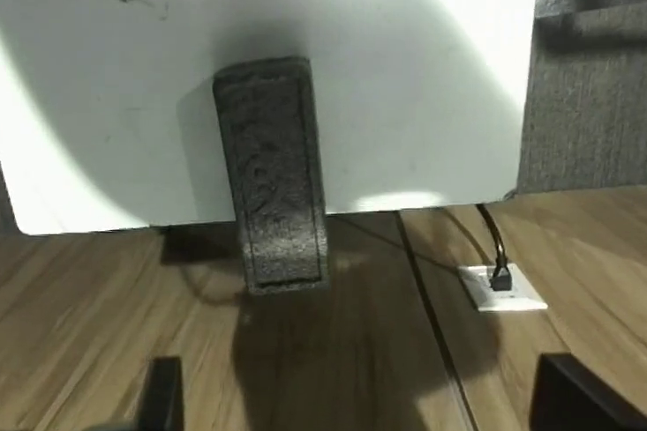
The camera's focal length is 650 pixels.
<question>Ignore everything else; how wide is the dark oblong block in inches? Format: JSON</question>
<answer>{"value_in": 1.9}</answer>
<question>How long do you think the dark oblong block is in inches? Format: JSON</question>
<answer>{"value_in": 4.9}</answer>
<question>Depth check: which is nearer the camera, the dark oblong block or the wall outlet? Format: JSON</question>
<answer>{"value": "dark oblong block"}</answer>
<question>camera to the white plate distance pls
Measure in inches. Format: JSON</question>
<answer>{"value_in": 13.8}</answer>
